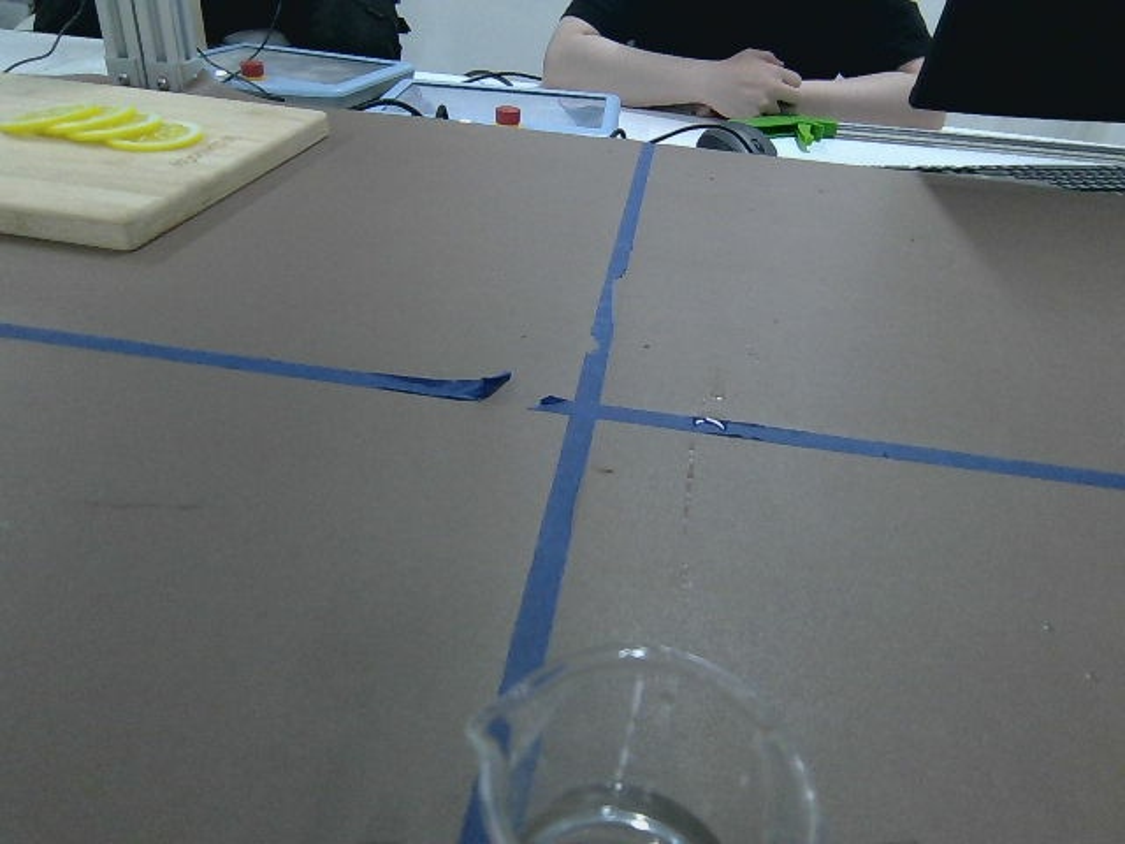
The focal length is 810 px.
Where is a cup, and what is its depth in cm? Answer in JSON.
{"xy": [623, 746], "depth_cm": 19.2}
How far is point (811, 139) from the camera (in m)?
1.069
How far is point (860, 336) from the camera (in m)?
0.385
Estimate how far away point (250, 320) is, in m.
0.354
